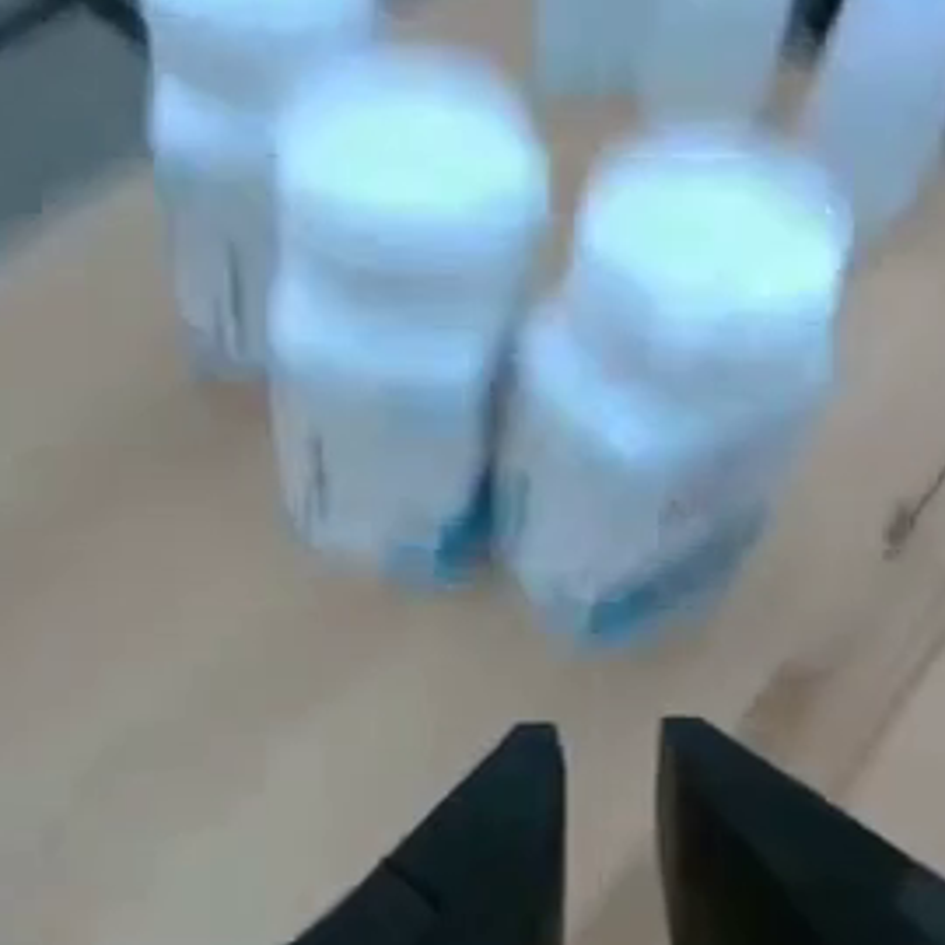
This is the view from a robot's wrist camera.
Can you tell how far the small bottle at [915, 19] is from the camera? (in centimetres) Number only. 24.8
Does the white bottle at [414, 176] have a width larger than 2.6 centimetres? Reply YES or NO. YES
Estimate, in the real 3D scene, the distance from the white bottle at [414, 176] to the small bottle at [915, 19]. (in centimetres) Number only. 14.5
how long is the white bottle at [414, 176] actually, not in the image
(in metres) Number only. 0.094
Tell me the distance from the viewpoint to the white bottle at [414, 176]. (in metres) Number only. 0.170
